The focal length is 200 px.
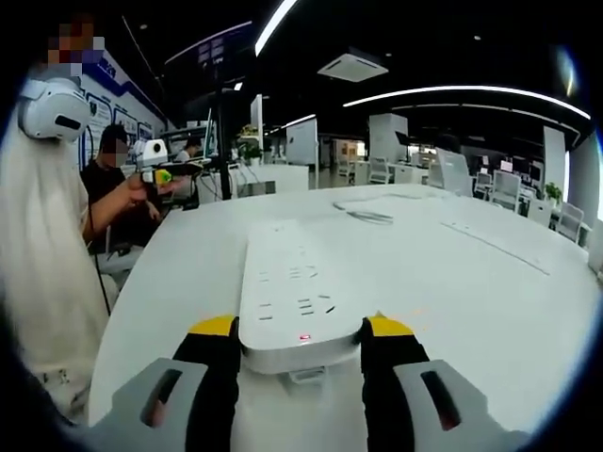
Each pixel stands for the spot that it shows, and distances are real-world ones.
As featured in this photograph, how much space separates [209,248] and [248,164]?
3124 mm

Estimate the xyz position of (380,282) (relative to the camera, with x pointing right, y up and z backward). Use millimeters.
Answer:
(85, -58, -196)

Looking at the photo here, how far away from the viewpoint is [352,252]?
0.262 metres

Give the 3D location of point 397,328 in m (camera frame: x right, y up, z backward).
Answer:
(0.049, -0.050, -0.083)

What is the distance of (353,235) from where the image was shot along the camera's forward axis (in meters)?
0.317

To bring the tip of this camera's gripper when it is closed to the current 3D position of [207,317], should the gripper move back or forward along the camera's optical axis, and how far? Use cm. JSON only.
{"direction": "forward", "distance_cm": 2.0}

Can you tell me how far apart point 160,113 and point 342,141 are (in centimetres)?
502.2

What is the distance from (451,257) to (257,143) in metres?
3.458

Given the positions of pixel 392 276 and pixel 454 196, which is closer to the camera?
pixel 392 276

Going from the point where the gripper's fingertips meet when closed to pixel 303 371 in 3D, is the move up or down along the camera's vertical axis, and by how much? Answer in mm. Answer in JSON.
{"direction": "down", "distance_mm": 24}

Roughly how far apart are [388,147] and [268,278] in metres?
6.609

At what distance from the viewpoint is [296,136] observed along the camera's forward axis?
8.788ft

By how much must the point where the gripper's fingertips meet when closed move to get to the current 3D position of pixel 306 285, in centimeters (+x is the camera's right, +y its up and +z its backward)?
(-0.7, 1.6, -0.8)

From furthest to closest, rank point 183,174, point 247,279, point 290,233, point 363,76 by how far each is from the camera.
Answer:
point 363,76, point 183,174, point 290,233, point 247,279

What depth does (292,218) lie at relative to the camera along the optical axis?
40.1 cm

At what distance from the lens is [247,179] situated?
77.23 inches

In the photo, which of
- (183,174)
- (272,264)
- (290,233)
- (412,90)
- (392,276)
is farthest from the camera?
(412,90)

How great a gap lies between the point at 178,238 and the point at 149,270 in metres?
0.113

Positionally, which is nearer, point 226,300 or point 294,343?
point 294,343

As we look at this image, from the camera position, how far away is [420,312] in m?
0.147

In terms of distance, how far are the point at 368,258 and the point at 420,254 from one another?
0.084 meters

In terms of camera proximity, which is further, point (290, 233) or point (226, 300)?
point (290, 233)

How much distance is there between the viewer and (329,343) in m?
0.090

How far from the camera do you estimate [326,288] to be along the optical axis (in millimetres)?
132

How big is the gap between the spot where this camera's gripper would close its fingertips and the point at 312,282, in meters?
0.020

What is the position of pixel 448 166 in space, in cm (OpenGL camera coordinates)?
(97.5, 41.9, -100.1)

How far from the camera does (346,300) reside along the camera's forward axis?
0.118m
